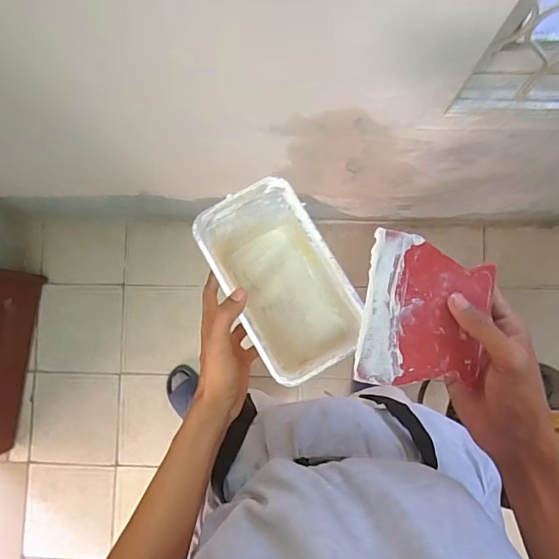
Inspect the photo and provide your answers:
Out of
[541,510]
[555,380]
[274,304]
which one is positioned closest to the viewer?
[541,510]

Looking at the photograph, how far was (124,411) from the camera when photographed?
1.551 meters

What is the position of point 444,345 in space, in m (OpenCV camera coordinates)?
(0.137, 0.055, 0.376)

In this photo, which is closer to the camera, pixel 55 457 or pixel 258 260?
pixel 258 260

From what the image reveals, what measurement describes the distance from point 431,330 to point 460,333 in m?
0.025

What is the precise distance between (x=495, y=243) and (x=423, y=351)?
51.30 inches

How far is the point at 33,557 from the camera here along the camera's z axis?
1.516 m

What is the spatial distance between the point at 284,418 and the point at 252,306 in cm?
14.5

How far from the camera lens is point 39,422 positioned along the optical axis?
61.49 inches

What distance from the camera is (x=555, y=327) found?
1.454 metres

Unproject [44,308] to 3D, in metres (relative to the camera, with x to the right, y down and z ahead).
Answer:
(-0.832, 0.102, 1.616)

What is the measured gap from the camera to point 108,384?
155.3cm

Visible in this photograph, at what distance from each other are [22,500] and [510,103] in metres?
1.799

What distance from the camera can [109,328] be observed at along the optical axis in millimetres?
1579

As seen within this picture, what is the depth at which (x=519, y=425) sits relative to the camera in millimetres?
348

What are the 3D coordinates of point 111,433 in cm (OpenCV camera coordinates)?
(-56.8, 51.9, 153.9)

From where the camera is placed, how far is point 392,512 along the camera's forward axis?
1.072ft

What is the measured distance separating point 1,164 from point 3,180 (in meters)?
0.051

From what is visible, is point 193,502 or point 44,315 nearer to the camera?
point 193,502

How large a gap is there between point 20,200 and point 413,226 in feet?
4.384

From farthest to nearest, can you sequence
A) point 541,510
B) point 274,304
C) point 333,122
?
1. point 333,122
2. point 274,304
3. point 541,510

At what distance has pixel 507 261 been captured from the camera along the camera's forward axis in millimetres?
1513

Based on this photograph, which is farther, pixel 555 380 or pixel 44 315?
pixel 44 315
